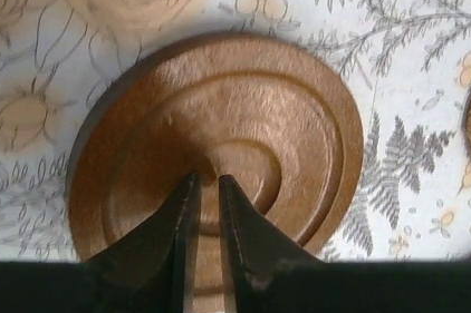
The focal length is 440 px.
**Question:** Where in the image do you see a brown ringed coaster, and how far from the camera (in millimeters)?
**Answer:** column 227, row 109, 141 mm

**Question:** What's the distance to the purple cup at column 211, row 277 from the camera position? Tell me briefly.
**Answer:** I'd need a view that shows the purple cup, and this one doesn't.

